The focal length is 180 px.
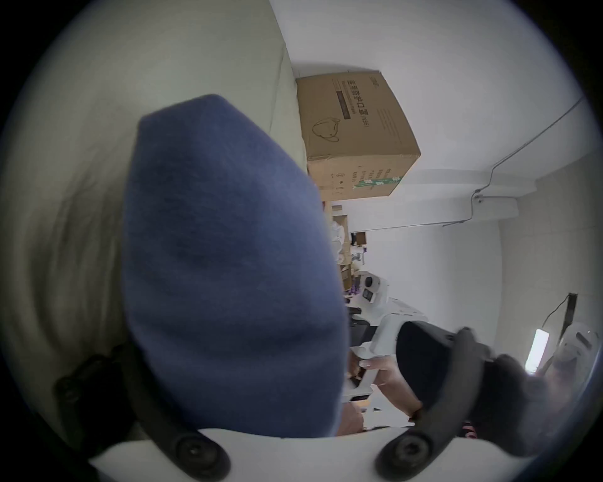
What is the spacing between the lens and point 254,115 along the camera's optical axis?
163 mm

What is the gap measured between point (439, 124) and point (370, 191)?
103.3 cm

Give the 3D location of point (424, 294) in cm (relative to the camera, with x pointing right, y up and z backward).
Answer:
(226.9, -98.3, -271.0)

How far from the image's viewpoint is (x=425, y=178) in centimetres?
209.3

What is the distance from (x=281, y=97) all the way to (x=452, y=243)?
3.847 metres

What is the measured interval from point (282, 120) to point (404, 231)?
3.176 metres

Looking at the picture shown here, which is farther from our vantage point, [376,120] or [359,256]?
[359,256]

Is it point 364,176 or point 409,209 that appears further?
point 409,209

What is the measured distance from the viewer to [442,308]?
2602 mm

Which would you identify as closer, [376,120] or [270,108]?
[270,108]

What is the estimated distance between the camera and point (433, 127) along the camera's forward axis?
106.0 cm

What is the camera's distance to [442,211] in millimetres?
2600

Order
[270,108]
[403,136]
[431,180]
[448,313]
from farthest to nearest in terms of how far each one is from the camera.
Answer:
[448,313]
[431,180]
[403,136]
[270,108]

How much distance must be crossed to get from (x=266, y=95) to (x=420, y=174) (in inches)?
102.39

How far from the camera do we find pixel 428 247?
2768mm

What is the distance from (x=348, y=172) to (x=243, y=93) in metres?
0.689

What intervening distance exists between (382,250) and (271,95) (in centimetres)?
307.8

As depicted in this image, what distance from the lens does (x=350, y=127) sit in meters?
0.640

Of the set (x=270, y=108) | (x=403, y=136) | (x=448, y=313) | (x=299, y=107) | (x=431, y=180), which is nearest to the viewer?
(x=270, y=108)

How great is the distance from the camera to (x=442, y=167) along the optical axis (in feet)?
5.745

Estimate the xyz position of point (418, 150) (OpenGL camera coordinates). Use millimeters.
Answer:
(484, 381, -576)

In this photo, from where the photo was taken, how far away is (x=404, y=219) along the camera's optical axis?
2.740 metres

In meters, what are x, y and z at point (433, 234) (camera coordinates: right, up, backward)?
(2.466, 0.141, -2.767)
